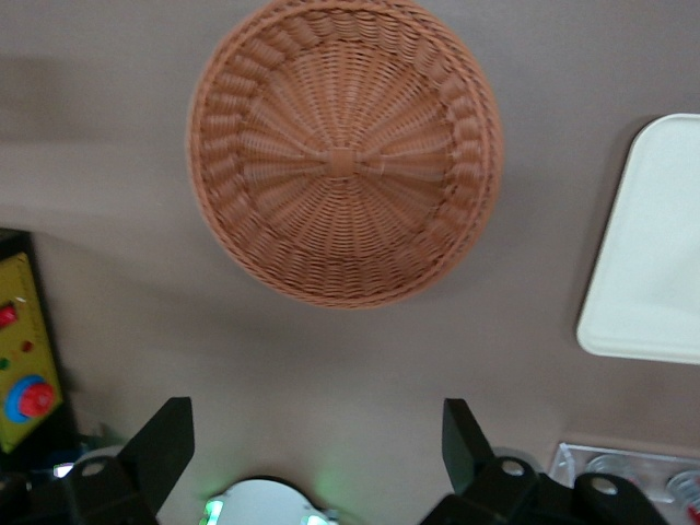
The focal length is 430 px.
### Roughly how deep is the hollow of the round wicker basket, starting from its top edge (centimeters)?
5 cm.

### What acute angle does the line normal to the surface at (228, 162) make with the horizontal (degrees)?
34 deg.

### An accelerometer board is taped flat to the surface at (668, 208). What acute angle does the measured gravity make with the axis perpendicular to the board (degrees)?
0 deg.

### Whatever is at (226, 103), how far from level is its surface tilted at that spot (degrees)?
59 deg.

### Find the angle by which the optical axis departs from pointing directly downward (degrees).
24 deg.

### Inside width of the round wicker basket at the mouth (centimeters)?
27 cm.

